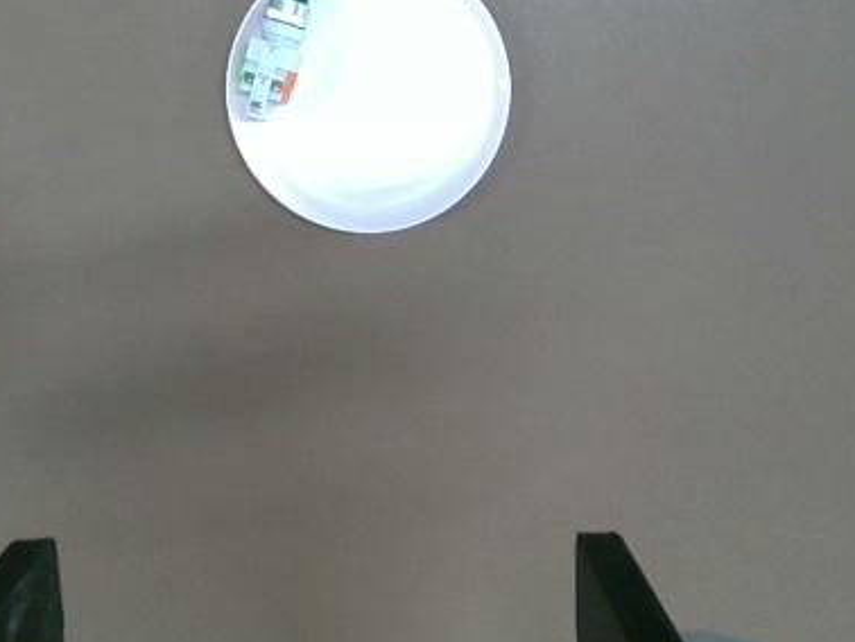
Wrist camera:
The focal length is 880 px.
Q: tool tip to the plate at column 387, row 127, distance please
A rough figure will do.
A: 17 inches
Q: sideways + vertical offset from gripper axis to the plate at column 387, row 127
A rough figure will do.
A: 1 inch right, 3 inches up
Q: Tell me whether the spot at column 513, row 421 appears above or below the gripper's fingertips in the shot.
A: above
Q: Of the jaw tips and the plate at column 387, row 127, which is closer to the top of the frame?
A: the plate at column 387, row 127
